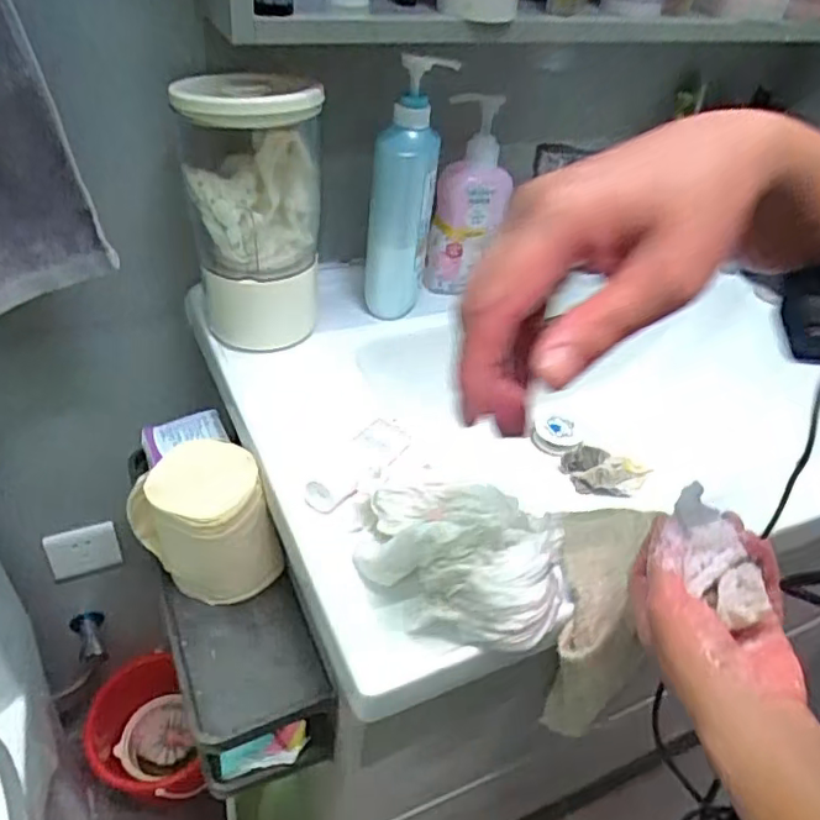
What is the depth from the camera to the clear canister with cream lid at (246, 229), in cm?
67.6
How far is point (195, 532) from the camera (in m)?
0.573
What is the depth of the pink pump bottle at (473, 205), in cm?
77.1
